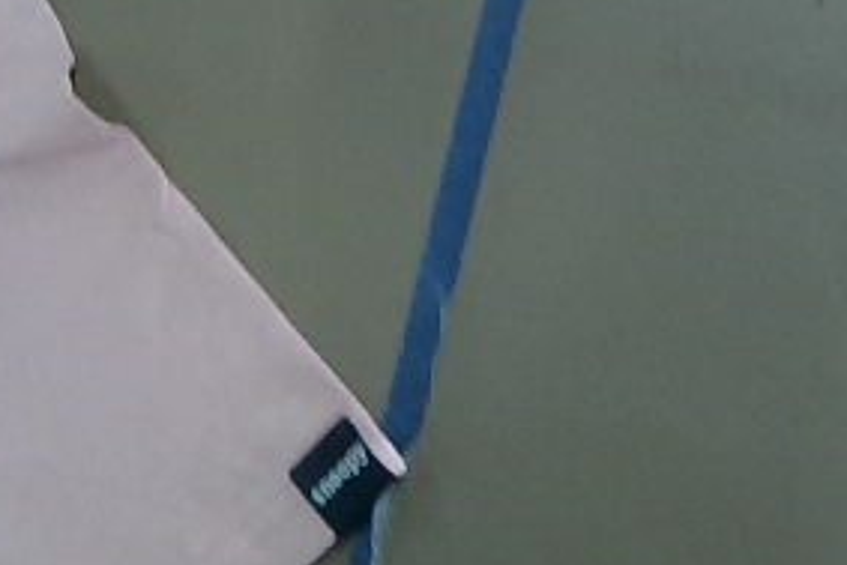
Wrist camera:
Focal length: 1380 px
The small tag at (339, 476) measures 1.9 cm across.
